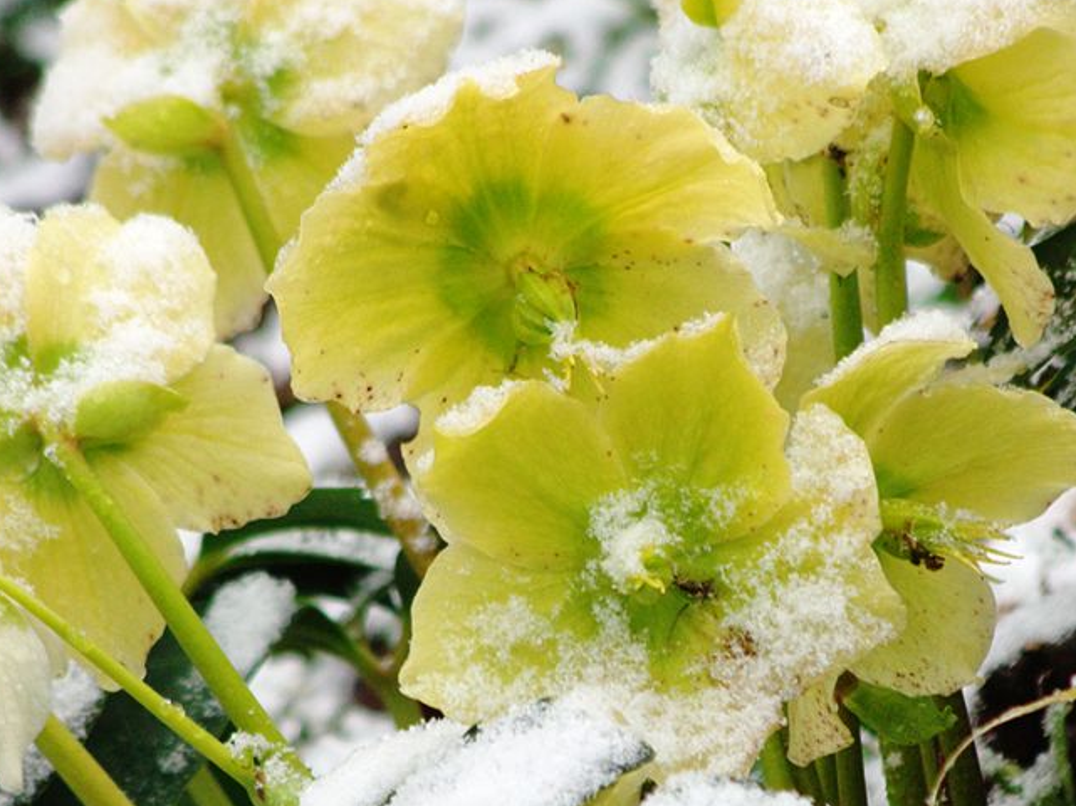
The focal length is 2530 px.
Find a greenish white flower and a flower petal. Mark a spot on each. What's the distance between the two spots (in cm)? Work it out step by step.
Greenish white flower: pixel (516, 242), depth ≈ 37.8 cm
Flower petal: pixel (1061, 126), depth ≈ 38.2 cm
Gap across the image ≈ 8.4 cm
Depth gap = 38.2 − 37.8 = 0.4 cm
Total distance = √(gap across the image² + depth gap²) = √(8.4² + 0.4²) = 8.4 cm
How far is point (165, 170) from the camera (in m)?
0.47
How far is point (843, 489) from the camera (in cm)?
34.9
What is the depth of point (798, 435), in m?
0.35
